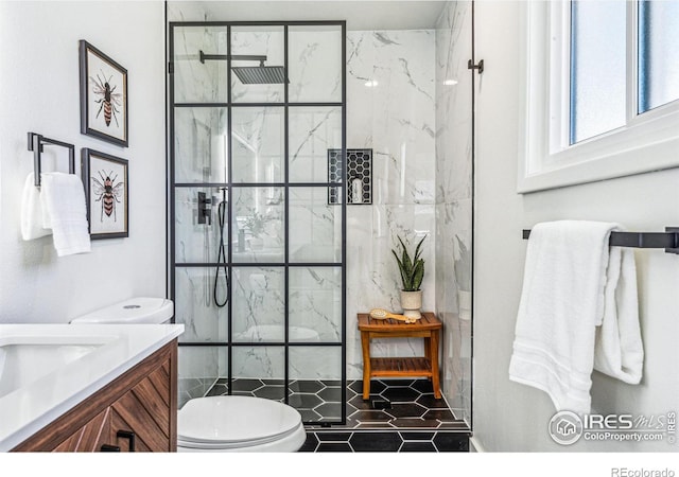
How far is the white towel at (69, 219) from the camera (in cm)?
112.2
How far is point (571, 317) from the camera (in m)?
0.860
